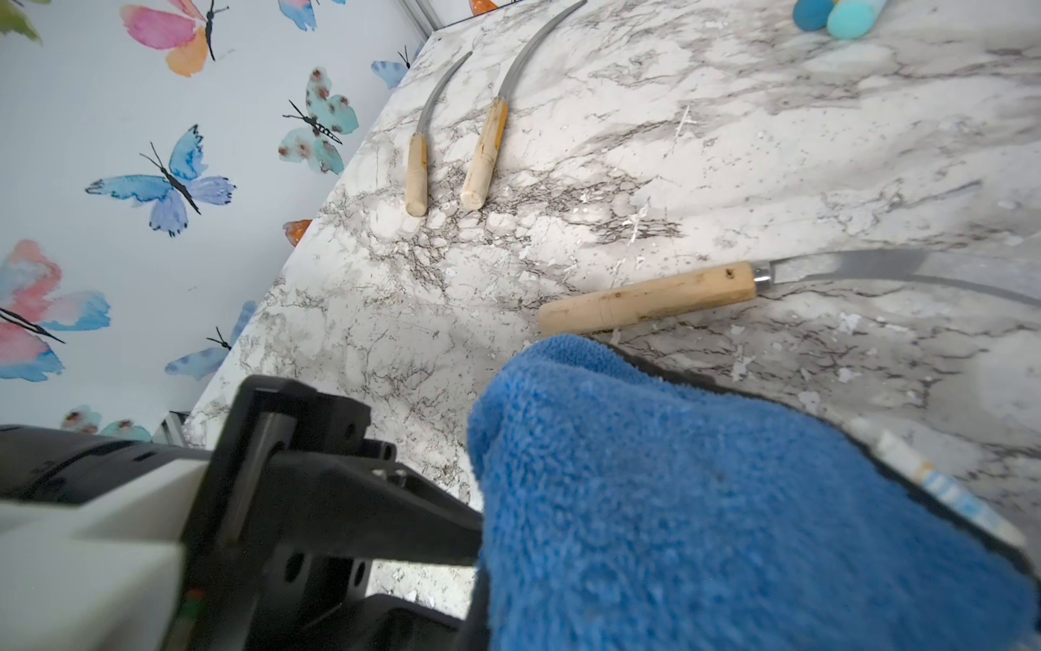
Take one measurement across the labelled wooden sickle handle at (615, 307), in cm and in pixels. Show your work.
Real size ≈ 12.4 cm
Edges: (538, 324), (754, 279)
Size in the image = √((754 − 538)² + (324 − 279)²) = 221 px
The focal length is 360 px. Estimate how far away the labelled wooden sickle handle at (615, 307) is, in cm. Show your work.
Depth = focal length × real size / size in the image = 360 × 12.4 / 221 = 20.2 cm
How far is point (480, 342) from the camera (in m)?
0.29
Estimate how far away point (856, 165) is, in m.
0.21
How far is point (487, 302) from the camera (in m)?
0.30
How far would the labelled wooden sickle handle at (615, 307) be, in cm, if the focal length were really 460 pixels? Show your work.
Depth = focal length × real size / size in the image = 460 × 12.4 / 221 = 25.8 cm
